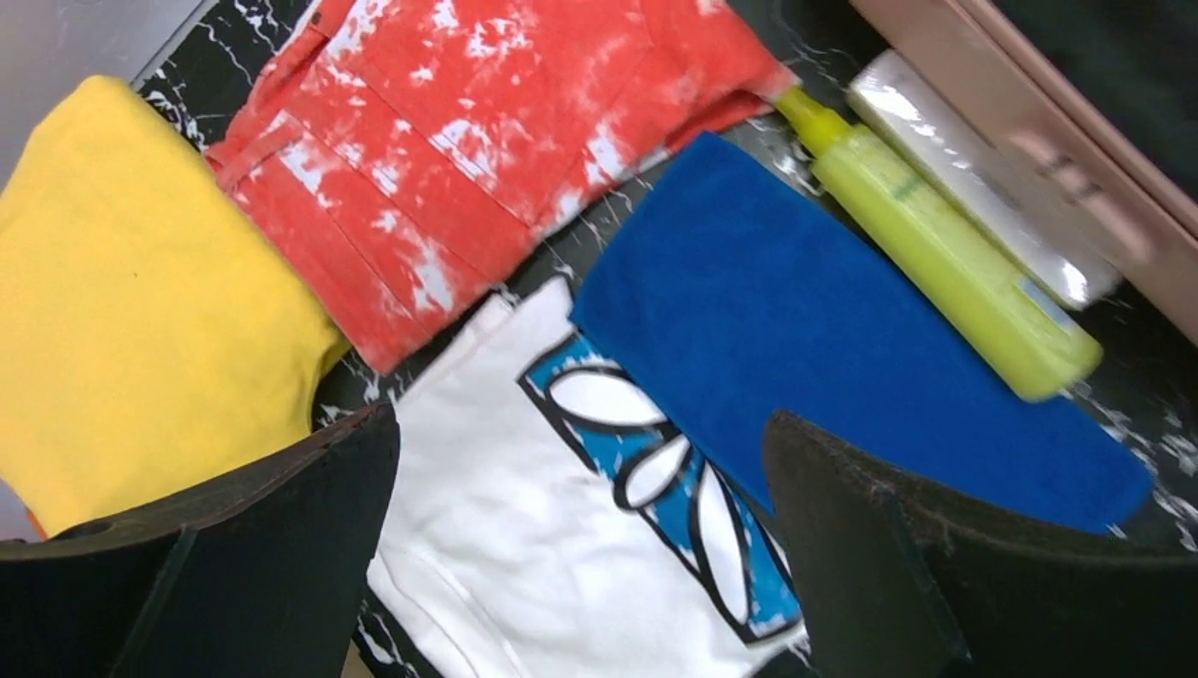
the blue cloth distance from lens: 352mm.
the yellow-green bottle estimated length: 209mm.
